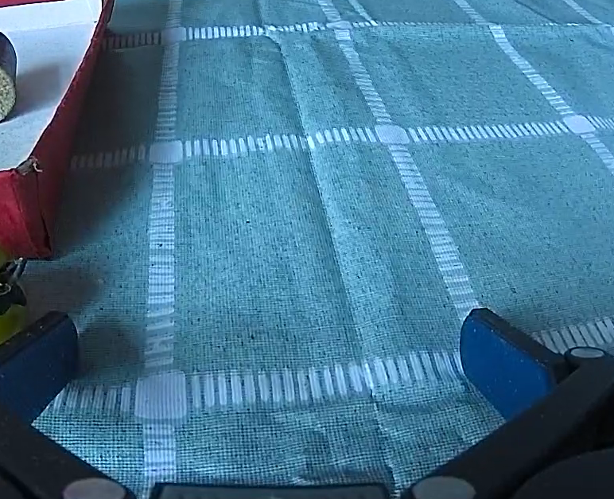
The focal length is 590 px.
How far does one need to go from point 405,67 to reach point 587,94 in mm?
94

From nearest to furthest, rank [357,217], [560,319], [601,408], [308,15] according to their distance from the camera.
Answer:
[601,408]
[560,319]
[357,217]
[308,15]

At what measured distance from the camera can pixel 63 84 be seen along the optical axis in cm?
25.0

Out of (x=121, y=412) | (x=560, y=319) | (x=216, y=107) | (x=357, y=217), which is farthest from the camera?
(x=216, y=107)

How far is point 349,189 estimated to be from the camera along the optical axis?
20.6 centimetres

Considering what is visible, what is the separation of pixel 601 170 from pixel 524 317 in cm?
9.2

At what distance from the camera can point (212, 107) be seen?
0.24 metres

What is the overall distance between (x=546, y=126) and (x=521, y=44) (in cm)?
8.5

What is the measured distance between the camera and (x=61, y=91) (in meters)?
0.25

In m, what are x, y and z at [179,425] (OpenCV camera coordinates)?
(-0.030, 0.043, 0.139)

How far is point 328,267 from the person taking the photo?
18.0 centimetres

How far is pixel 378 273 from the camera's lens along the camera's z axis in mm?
179

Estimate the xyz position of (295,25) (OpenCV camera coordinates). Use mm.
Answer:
(-5, -118, 302)

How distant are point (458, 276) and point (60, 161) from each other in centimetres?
13.7

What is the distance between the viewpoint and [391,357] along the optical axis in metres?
0.16

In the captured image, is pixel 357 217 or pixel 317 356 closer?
pixel 317 356

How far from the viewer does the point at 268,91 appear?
0.25 metres

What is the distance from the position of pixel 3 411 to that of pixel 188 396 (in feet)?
0.25

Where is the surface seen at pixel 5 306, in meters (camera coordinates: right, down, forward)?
(-0.076, 0.016, 0.138)

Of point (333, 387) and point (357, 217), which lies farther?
point (357, 217)

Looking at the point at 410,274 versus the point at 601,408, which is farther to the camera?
the point at 410,274

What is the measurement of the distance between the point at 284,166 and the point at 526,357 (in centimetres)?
12.8

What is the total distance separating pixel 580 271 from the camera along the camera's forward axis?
0.598 feet
